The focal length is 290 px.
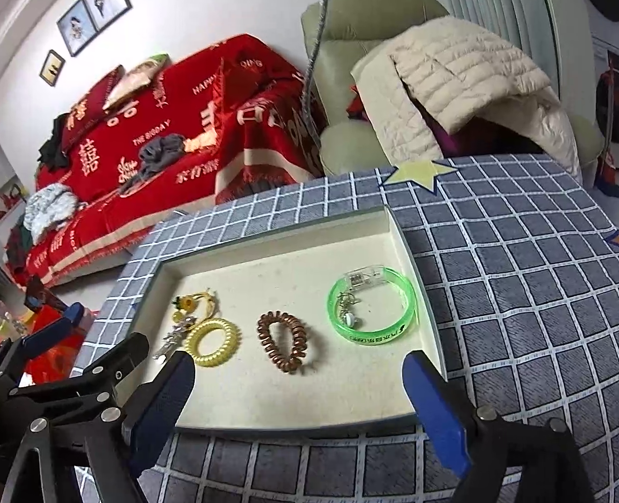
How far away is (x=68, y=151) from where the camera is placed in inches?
59.80

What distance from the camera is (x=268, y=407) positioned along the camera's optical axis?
0.194m

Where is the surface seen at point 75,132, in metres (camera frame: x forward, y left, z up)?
(1.391, 1.615, 0.891)

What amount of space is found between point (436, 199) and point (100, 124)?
207.2cm

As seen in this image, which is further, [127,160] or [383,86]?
[127,160]

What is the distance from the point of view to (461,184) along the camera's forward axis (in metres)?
0.340

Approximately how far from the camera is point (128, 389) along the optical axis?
223mm

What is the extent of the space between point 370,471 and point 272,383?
0.339ft

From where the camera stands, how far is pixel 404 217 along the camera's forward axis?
0.322 m

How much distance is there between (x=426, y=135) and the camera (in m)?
0.537

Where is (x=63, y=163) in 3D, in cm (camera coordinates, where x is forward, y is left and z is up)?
(154.2, 187.8, 74.9)

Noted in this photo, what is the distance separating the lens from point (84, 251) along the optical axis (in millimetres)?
1244

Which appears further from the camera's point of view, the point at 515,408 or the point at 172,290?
the point at 172,290

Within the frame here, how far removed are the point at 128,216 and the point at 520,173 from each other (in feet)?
4.578

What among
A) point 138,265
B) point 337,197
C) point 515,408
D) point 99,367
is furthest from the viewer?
point 138,265

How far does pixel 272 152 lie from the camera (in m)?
0.889

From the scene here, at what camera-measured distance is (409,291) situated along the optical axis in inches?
8.86

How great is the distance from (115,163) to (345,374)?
1983mm

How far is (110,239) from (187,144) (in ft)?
2.039

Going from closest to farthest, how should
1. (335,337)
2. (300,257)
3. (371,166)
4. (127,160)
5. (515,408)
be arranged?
(515,408), (335,337), (300,257), (371,166), (127,160)

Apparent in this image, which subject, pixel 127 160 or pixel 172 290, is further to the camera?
pixel 127 160

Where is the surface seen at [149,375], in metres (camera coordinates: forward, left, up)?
(0.243, 0.165, -0.125)

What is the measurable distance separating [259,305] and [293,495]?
179 millimetres
